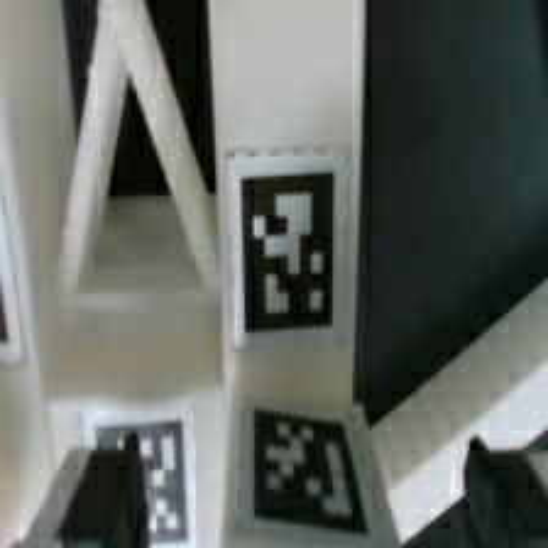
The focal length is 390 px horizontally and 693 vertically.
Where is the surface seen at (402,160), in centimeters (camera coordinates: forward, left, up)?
(18.2, -5.8, 2.9)

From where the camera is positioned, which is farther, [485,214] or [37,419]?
[485,214]

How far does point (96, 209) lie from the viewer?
0.302 feet

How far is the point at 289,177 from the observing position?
0.265 ft

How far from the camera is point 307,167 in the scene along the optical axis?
0.265ft

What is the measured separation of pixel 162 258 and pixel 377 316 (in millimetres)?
126

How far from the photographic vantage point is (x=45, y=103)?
89mm

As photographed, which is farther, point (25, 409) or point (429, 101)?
point (429, 101)

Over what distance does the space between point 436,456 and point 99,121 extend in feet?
0.543

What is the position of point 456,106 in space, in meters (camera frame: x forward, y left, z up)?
(0.178, -0.082, 0.042)

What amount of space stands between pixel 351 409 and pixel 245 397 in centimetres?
2.4

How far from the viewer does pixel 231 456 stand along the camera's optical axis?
0.242 feet

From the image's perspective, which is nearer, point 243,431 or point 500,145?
point 243,431

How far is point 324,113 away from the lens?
7.9 centimetres

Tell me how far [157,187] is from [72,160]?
73 mm

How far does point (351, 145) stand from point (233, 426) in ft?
0.133

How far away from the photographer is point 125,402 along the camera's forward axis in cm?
8.8

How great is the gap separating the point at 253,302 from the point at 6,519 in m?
0.061

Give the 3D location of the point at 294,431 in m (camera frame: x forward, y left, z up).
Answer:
(0.080, -0.004, -0.019)

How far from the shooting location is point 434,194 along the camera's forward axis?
0.186 meters

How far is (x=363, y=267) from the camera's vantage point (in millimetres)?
191
